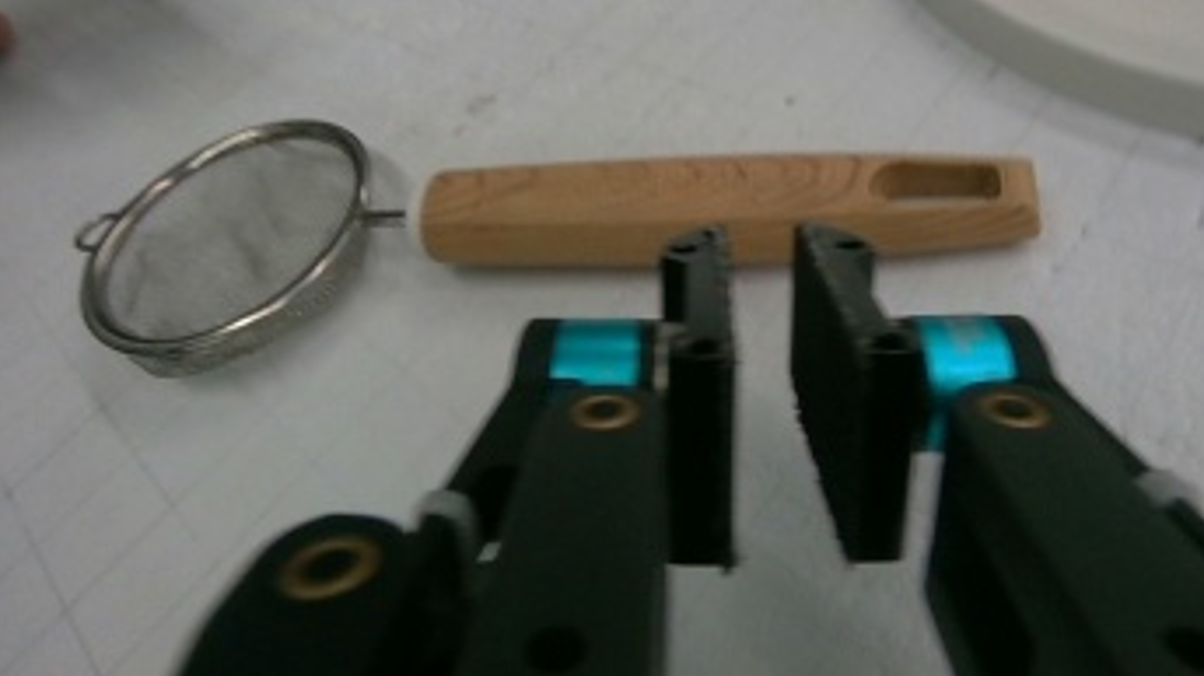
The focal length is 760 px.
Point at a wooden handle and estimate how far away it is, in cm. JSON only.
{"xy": [554, 215], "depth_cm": 15.0}
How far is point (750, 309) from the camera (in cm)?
14.4
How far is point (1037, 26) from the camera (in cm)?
15.4
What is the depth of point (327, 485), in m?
0.144
